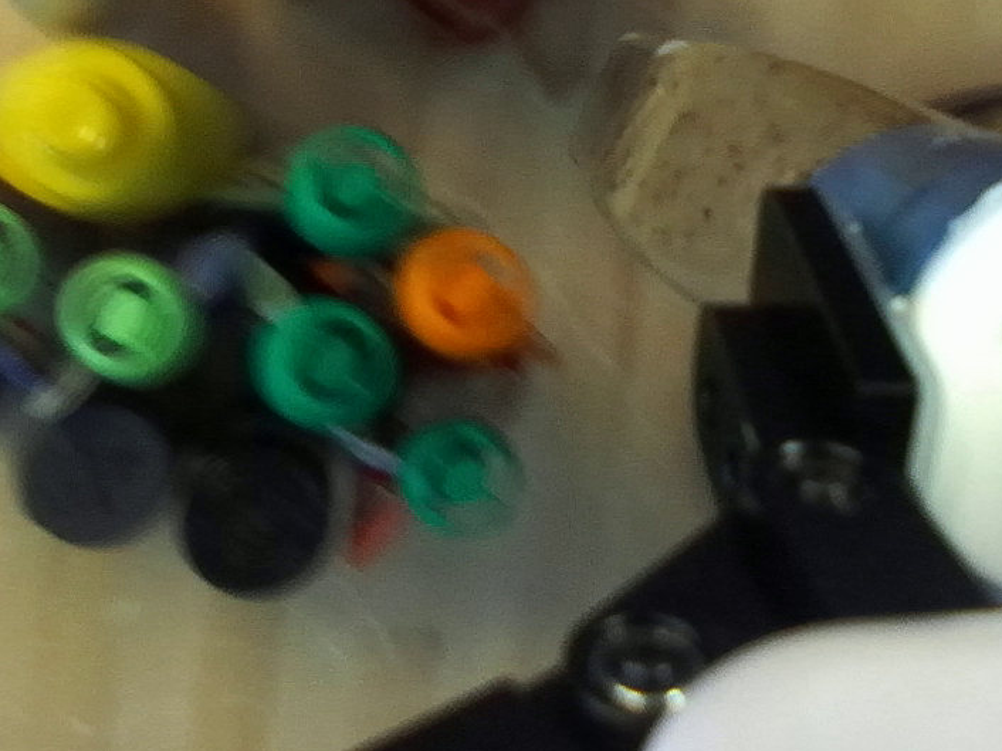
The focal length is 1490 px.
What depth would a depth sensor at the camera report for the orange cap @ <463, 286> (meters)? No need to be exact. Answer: 0.37 metres
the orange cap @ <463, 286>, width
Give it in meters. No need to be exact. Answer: 0.04 metres
